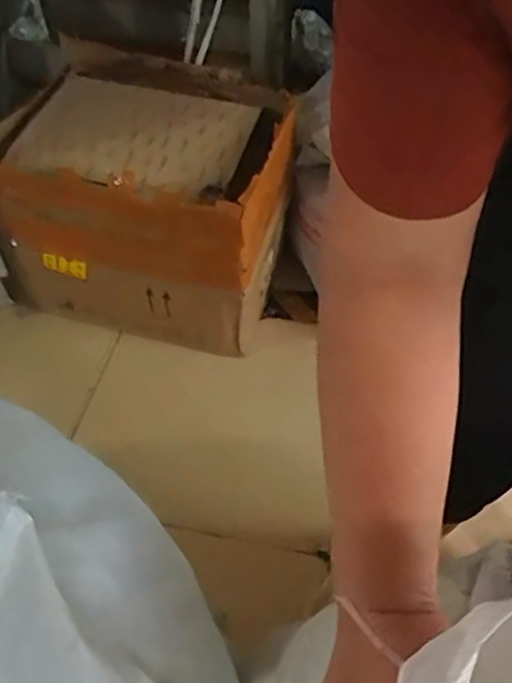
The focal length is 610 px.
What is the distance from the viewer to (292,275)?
1.407m

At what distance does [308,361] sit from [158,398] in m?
0.336

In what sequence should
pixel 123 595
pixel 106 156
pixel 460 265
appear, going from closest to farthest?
pixel 460 265, pixel 123 595, pixel 106 156

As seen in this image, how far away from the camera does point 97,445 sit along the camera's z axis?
3.747 ft

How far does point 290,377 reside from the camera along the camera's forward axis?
4.299ft

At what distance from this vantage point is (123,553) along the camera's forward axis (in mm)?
550

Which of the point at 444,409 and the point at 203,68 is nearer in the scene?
the point at 444,409

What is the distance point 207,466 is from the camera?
3.994ft

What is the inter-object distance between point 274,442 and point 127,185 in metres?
0.587

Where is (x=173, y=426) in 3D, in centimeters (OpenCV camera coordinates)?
(-16.3, 16.7, 121.0)

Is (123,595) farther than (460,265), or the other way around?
(123,595)

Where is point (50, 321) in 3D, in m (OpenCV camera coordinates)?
(-0.453, -0.045, 1.348)

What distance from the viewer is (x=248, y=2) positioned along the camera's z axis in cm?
132.6

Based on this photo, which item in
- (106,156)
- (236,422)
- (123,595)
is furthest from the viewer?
(236,422)

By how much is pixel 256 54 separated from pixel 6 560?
1383 mm

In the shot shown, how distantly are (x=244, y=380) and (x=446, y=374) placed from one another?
3.040ft

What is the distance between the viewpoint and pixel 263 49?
1485 millimetres

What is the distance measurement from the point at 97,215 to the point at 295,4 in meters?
1.198

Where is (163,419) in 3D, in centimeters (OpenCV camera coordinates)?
(-18.2, 15.4, 120.7)

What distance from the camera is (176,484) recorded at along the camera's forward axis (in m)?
1.183

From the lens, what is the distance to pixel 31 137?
1100mm

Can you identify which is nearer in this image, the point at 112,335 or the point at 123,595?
the point at 123,595

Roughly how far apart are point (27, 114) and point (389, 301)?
3.285 feet
